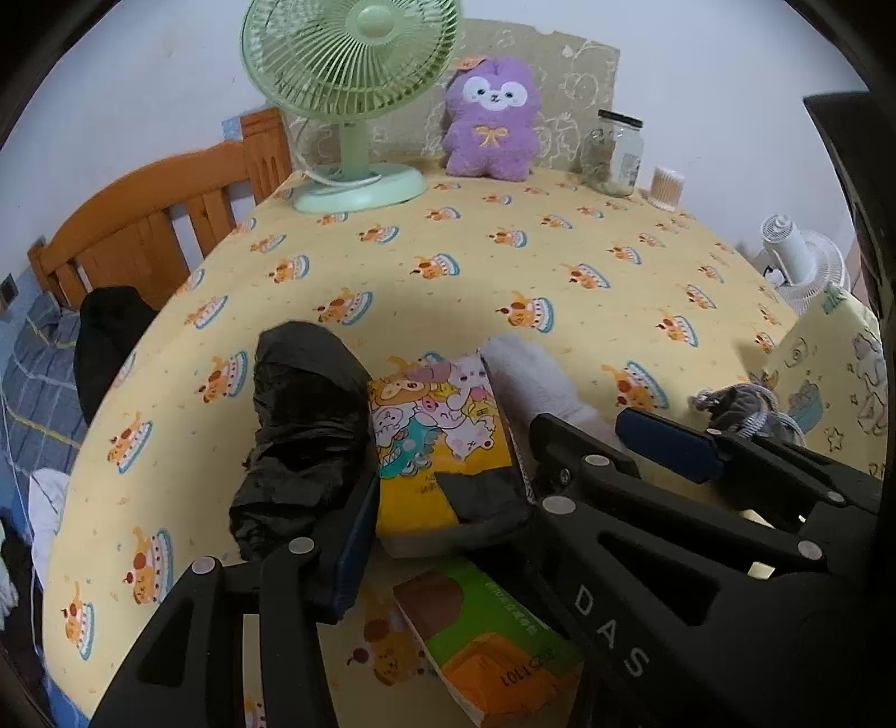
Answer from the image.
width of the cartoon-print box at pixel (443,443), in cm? 4.2 cm
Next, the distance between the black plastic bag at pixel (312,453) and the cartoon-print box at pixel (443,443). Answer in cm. 4.8 cm
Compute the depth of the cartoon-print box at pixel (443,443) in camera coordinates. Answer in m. 0.111 m
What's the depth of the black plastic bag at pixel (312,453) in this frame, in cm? 11.6 cm
